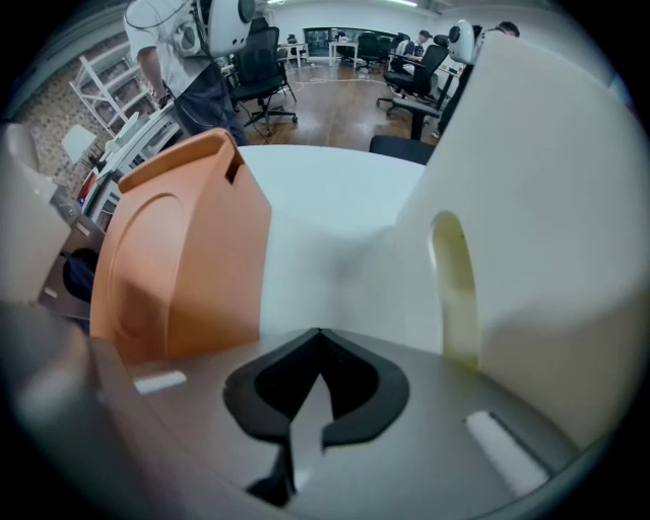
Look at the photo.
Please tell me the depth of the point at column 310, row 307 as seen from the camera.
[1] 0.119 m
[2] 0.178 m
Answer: 1
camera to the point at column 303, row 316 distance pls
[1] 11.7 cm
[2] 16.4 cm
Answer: 1
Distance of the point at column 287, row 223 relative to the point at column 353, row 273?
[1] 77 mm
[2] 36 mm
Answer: 1
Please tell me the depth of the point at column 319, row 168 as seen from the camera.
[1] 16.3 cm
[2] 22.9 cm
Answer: 1
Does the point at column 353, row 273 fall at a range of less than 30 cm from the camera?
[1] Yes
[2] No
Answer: 1
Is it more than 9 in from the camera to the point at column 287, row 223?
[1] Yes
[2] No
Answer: 2
